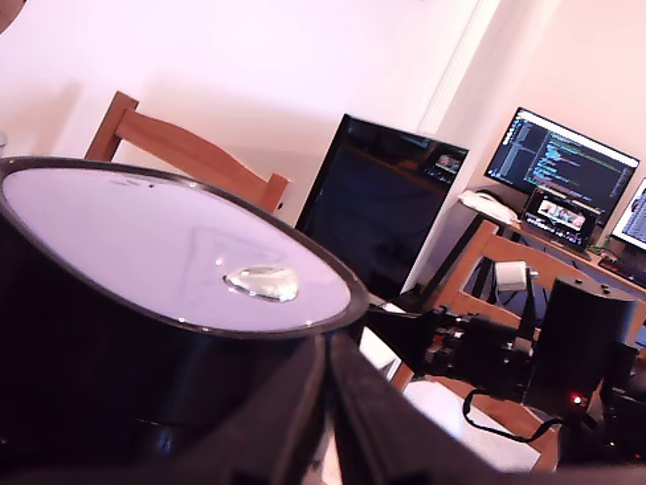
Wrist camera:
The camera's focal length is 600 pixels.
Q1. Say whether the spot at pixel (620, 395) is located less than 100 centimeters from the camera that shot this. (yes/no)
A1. yes

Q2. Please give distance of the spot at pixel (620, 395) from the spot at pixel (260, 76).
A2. Just about 101.7 centimeters.

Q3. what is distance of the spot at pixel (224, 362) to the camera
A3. Somewhere near 26.7 centimeters.

